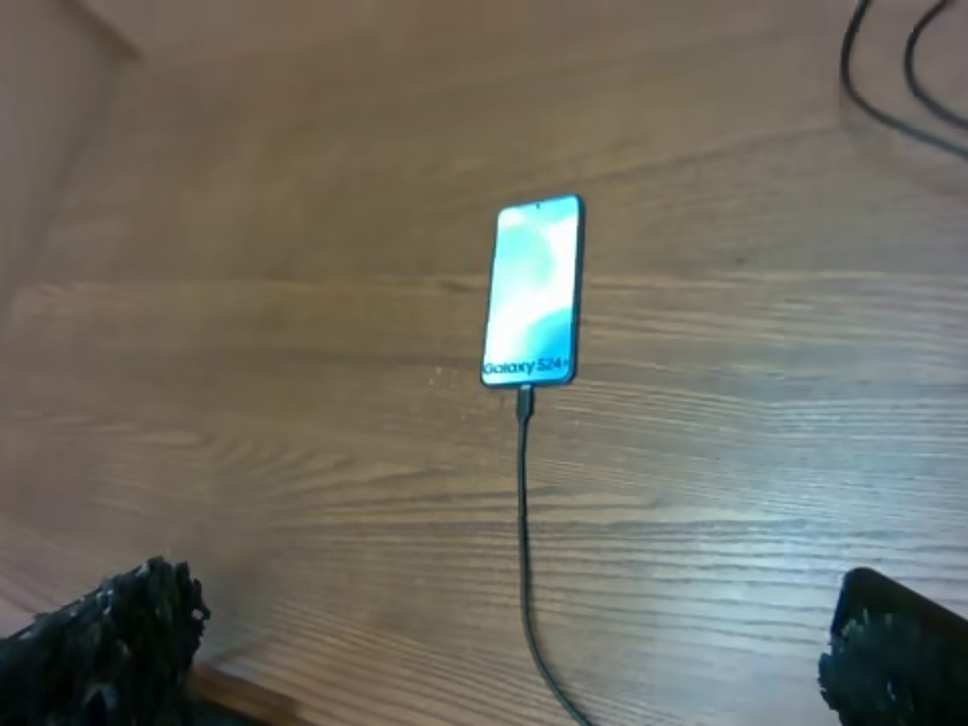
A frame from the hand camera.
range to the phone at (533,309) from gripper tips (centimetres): 41.8
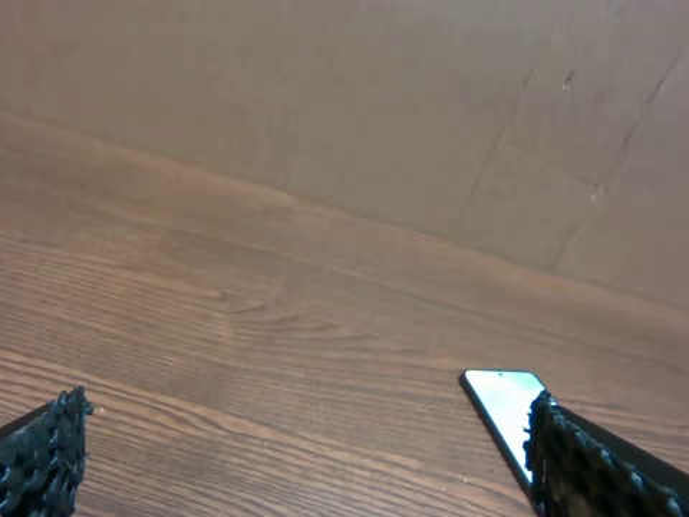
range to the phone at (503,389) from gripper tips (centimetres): 33.2
